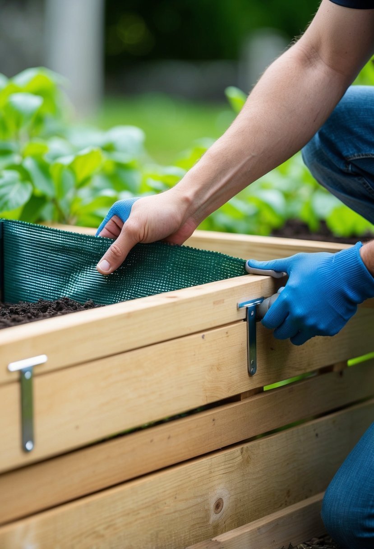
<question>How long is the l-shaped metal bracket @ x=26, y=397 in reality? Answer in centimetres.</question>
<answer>Estimated 10.5cm.</answer>
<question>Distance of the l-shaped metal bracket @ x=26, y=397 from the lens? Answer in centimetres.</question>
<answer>The depth is 114.7cm.</answer>
